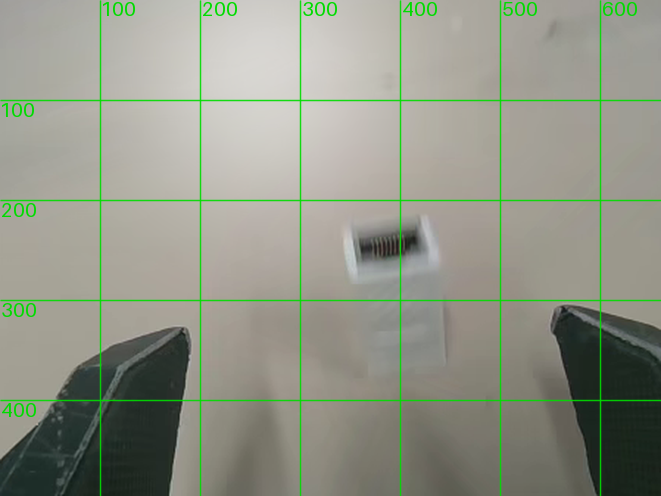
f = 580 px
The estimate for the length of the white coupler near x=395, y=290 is 3.4 centimeters.
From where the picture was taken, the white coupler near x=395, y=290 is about 12.0 centimeters away.
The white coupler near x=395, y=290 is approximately 1.8 centimeters in width.
